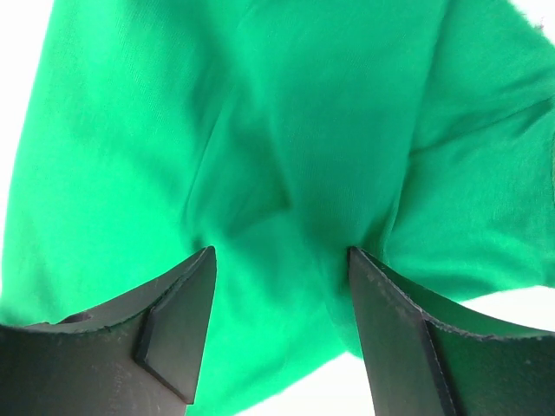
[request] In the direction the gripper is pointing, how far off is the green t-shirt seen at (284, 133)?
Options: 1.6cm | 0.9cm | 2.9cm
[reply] 2.9cm
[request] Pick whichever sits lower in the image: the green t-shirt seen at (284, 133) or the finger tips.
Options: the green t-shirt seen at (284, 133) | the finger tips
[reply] the finger tips
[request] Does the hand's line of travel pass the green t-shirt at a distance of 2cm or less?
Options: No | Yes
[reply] No
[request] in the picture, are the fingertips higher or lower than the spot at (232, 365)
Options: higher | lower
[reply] higher
